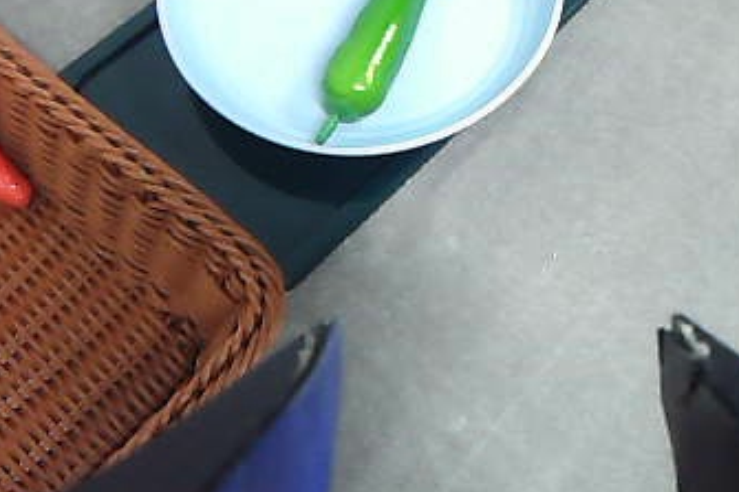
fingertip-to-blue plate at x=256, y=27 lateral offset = 4.9 inches to the left
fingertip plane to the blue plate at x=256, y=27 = 14.9 inches
